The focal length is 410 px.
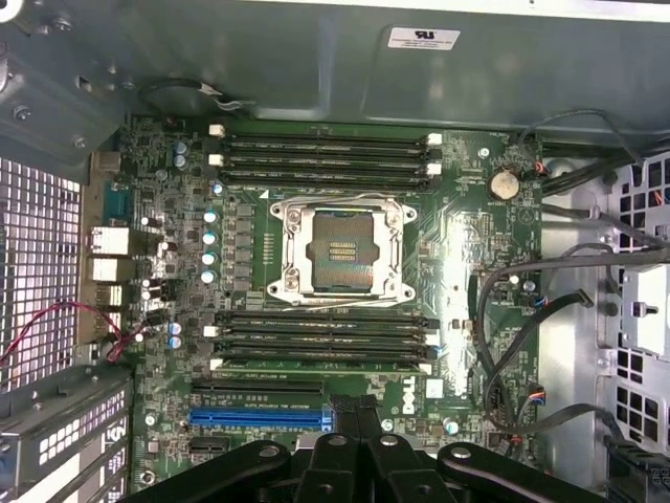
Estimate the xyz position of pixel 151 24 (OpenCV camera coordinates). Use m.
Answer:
(-0.082, -0.104, 0.183)

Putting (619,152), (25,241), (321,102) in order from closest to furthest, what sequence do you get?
(25,241)
(321,102)
(619,152)

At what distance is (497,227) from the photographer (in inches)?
11.83

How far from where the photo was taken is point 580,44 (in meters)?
0.18

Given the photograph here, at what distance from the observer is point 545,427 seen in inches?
11.34

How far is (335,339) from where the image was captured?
0.29 meters

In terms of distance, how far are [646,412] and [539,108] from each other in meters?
0.22

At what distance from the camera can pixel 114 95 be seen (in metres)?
0.24

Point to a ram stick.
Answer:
(315, 364)

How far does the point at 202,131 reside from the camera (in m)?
0.30

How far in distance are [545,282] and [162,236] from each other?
27.6 cm

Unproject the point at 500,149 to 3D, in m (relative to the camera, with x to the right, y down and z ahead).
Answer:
(0.123, -0.079, 0.302)

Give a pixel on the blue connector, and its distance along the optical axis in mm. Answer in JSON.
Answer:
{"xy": [257, 417], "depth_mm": 284}

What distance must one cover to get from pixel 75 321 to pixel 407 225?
22.7 centimetres

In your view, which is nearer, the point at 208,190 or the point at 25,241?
the point at 25,241

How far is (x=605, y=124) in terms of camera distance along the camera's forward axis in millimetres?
279

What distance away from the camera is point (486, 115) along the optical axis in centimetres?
28.0

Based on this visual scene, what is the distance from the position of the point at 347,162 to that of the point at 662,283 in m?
0.20
